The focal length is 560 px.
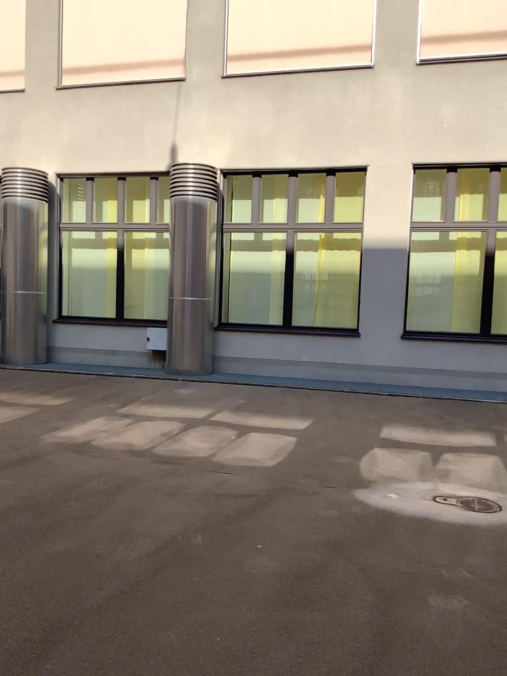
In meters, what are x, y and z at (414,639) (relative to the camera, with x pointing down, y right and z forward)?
(1.33, 0.70, 2.46)

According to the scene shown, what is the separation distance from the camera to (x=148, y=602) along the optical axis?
2.67 m

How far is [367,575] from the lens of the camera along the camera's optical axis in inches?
120

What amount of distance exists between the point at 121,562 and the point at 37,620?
65cm

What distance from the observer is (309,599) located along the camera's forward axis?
2.76 m

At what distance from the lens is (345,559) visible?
3229 millimetres

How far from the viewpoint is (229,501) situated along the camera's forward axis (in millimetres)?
4102

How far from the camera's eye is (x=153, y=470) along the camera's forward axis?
4684 millimetres

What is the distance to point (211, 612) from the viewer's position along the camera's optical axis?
2.60 m

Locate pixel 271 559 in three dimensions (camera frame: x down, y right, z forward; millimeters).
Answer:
(1272, 99, 3186)

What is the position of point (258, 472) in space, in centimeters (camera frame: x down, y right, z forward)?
(117, 4, 479)

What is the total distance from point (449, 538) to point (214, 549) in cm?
153

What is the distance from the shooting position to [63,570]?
2.94 metres

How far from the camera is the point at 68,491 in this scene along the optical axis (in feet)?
13.4
